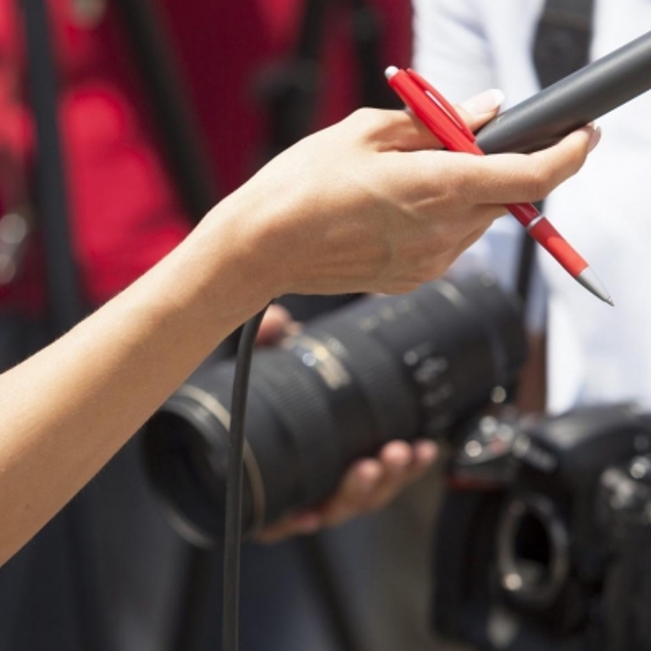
the red pen depth value = 117 cm
the microphone handle depth value = 113 cm
the spot at pixel 361,276 vs the spot at pixel 339,488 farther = the spot at pixel 339,488
farther target (the spot at pixel 504,180, the spot at pixel 463,358) = the spot at pixel 463,358
